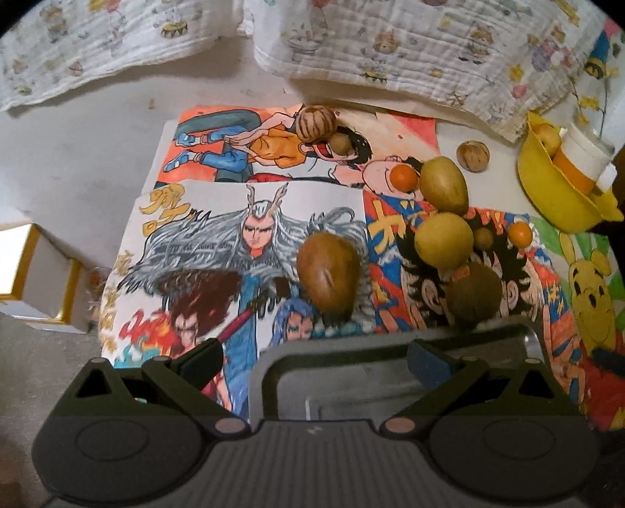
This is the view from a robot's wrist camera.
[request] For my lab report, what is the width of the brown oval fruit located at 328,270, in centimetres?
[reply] Approx. 5.0 cm
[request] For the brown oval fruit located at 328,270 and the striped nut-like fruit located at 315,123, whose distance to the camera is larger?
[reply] The striped nut-like fruit
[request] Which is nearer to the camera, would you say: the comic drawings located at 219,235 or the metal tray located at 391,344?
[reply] The metal tray
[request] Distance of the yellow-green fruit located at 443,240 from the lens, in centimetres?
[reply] Approx. 25.4 cm
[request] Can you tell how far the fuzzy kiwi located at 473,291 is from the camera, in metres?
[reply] Approx. 0.232 m
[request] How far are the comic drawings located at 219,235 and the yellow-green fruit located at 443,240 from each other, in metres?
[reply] Approx. 0.218 m
